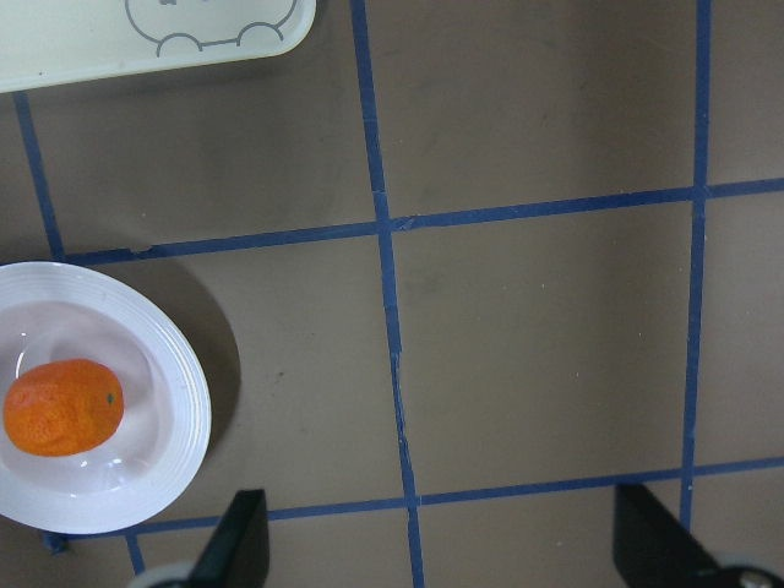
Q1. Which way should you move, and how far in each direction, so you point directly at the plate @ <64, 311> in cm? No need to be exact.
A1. 26 centimetres left / 2 centimetres up.

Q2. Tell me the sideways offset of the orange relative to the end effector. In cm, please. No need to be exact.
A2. 24 centimetres left.

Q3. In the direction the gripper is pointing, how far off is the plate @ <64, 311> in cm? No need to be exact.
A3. Approx. 27 centimetres.

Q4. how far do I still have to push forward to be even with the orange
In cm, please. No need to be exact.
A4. Approx. 23 centimetres.

